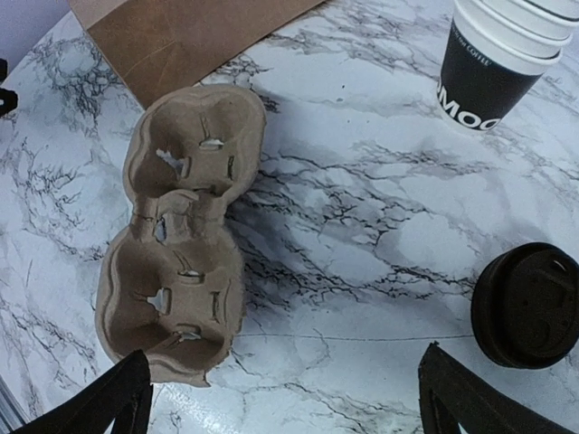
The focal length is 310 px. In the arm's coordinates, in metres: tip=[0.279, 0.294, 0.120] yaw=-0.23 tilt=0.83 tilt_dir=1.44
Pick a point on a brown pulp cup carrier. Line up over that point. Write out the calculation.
Brown pulp cup carrier: at (169, 298)
Where the gripper would land: (301, 351)
Error right in the picture ≈ -0.096 m
Error up in the picture ≈ 0.035 m
Picture right, in the arm's axes = (cos(yaw), sin(yaw)) = (cos(-0.23), sin(-0.23)) = (0.974, -0.228)
Picture up, in the arm's axes = (-sin(yaw), cos(yaw)) = (0.228, 0.974)
Move = error right × picture right + error up × picture up = -0.096 × (0.974, -0.228) + 0.035 × (0.228, 0.974) = (-0.086, 0.056) m
New position = tip + move = (0.279, 0.294) + (-0.086, 0.056) = (0.193, 0.350) m
Distance to move = √((-0.086)² + 0.056²) = 0.103 m
Lined up before the move (within 0.02 m)? 0.103 ≥ 0.02, so no
